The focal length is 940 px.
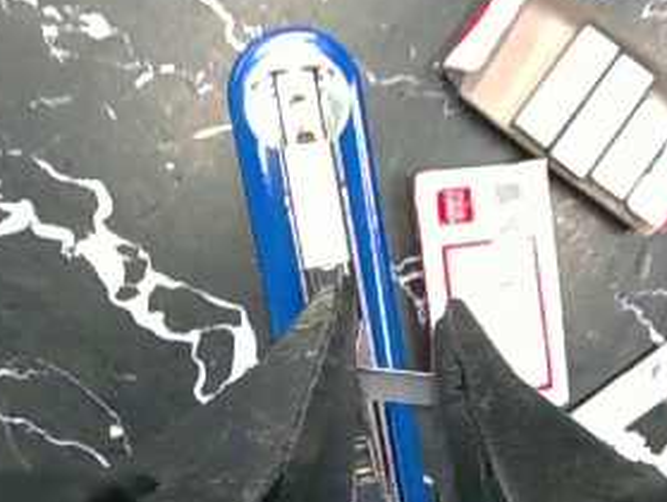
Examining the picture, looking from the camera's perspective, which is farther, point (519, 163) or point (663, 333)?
point (663, 333)

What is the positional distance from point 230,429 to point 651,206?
197 mm

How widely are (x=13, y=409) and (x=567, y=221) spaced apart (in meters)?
0.164

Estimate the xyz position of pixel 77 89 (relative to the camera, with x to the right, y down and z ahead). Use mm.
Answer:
(-70, -45, 262)

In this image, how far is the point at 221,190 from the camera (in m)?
0.265

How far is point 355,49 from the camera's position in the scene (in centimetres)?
26.5

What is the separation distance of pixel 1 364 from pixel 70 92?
0.077 m

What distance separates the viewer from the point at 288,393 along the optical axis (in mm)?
102

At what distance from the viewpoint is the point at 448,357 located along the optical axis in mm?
115

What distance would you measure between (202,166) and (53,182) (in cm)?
4.0

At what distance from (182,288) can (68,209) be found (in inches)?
1.50

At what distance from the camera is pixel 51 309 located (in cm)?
26.4

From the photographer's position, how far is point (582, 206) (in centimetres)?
27.0

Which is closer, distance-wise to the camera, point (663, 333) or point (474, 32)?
point (474, 32)

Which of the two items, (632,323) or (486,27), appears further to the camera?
(632,323)

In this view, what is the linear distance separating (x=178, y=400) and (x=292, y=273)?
49mm

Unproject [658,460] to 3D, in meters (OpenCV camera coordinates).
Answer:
(0.097, 0.062, 0.275)

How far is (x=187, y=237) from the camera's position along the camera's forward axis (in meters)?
0.265

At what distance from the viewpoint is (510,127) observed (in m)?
0.262

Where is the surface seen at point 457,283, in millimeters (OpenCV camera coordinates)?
(34, 9, 253)

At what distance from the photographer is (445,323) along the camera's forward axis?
0.418 feet
